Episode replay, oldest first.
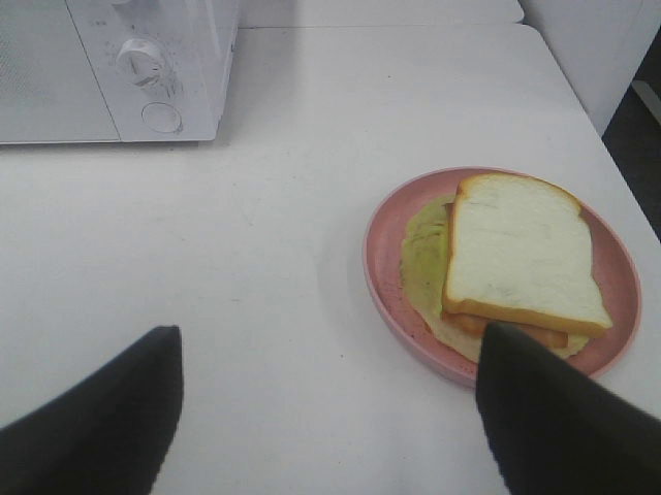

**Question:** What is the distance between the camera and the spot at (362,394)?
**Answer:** 362 mm.

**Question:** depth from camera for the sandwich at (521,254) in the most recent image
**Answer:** 381 mm.

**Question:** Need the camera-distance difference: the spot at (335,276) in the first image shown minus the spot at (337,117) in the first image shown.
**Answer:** -139 mm.

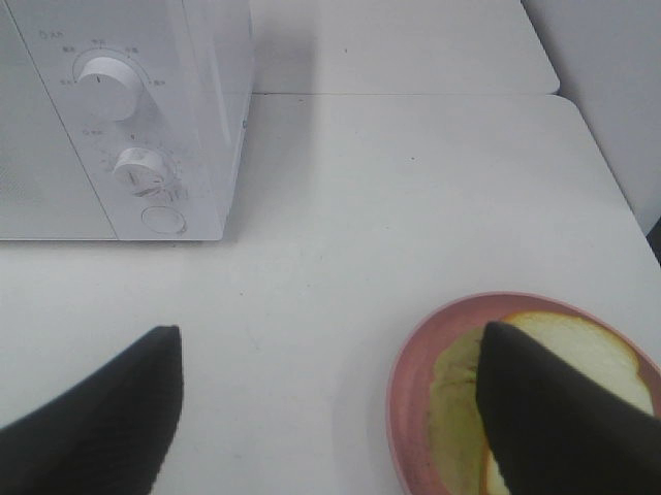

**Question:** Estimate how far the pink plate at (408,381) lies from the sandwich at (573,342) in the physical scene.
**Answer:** 118 mm.

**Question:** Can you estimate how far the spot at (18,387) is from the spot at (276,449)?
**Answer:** 202 mm.

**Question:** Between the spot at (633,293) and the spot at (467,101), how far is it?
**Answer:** 293 mm.

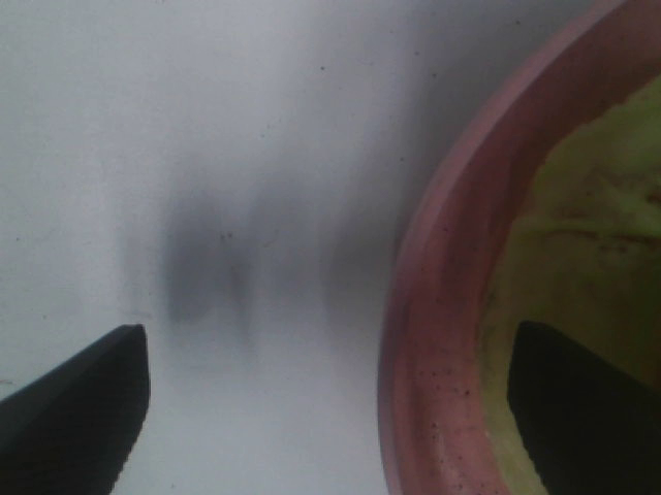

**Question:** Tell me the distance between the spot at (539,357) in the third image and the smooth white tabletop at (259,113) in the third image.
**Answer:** 83 mm.

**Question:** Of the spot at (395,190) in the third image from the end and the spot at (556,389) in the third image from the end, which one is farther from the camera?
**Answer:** The spot at (395,190) in the third image from the end.

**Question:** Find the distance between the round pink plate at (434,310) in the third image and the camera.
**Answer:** 126 mm.

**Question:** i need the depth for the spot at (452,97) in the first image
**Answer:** 591 mm.

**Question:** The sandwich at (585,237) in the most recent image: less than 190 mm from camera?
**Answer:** Yep.

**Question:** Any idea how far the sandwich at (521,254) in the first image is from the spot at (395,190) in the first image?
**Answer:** 119 mm.

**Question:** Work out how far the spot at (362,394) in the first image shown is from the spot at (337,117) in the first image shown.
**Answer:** 314 mm.

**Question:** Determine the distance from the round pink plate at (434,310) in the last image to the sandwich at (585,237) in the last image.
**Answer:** 38 mm.

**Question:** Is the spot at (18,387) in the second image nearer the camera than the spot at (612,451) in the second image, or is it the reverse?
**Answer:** The spot at (612,451) in the second image.

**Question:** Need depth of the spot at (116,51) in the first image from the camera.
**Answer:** 436 mm.

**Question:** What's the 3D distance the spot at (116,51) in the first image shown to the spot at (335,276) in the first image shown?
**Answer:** 264 mm.

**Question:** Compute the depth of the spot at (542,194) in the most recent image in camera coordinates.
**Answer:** 119 mm.

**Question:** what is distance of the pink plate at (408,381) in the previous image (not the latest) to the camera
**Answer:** 381 mm.

